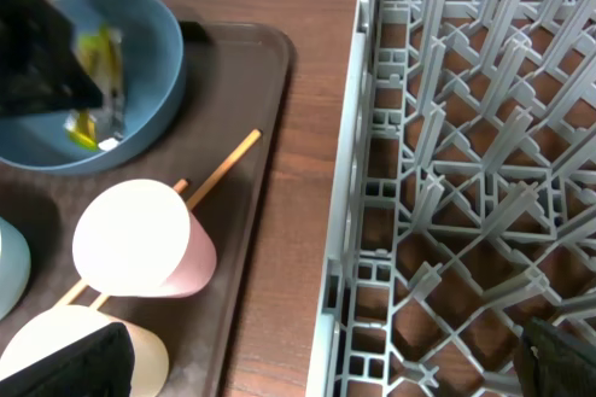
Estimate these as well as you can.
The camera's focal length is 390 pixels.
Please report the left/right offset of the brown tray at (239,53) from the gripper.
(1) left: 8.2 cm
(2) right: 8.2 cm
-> 1
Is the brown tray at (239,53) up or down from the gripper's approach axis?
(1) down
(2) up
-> 2
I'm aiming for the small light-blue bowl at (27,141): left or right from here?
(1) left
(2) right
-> 1
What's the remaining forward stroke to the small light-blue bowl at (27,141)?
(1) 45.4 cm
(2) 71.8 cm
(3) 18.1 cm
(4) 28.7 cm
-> 4
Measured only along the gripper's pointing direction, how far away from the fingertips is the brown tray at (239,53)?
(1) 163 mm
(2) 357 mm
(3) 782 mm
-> 2
